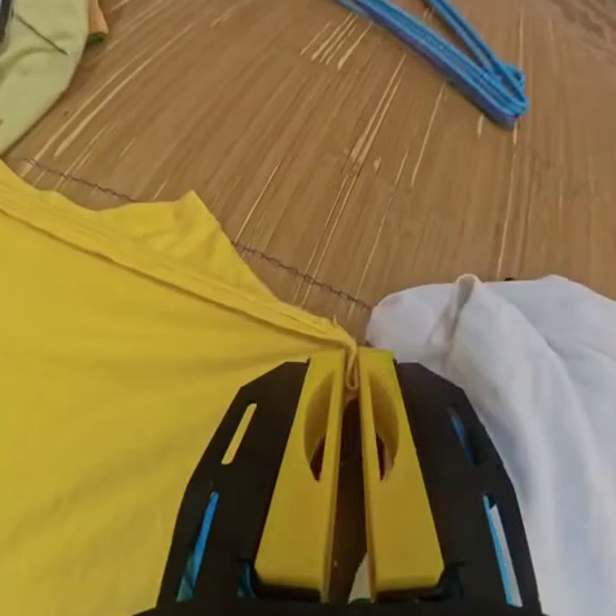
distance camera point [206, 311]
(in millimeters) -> 193 mm.
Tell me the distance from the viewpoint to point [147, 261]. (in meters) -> 0.192 m.
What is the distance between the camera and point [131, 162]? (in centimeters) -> 22.9 cm.
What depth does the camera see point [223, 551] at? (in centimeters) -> 5.8 cm.
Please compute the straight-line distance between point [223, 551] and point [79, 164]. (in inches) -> 10.4 in.
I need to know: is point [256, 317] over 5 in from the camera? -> Yes.
